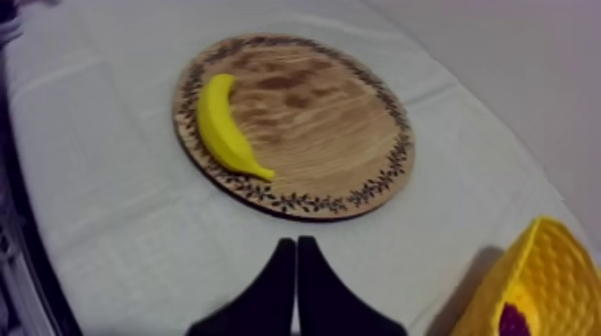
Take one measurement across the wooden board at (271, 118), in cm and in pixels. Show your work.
True span ≈ 29.4 cm
Edge pixels: (179, 84), (410, 171)
Span in the image = √((410 − 179)² + (171 − 84)²) = 247 px
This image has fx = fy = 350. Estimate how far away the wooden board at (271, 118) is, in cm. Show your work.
Depth = focal length × true span ÷ span in the image = 350 × 29.4 ÷ 247 = 41.7 cm
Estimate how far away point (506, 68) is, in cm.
53.9
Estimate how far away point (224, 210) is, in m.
0.319
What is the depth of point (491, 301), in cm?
25.1
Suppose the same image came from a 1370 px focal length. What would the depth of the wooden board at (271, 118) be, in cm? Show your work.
Depth = focal length × true span ÷ span in the image = 1370 × 29.4 ÷ 247 = 163.1 cm
